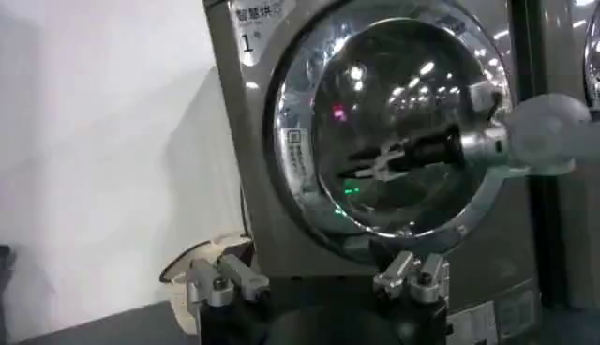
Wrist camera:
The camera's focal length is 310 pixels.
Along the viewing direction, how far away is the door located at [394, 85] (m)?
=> 0.67 metres
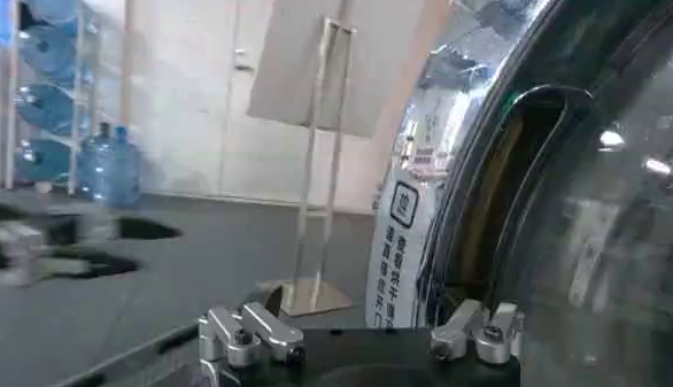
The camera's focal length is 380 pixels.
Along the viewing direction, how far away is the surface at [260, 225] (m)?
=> 2.62 metres
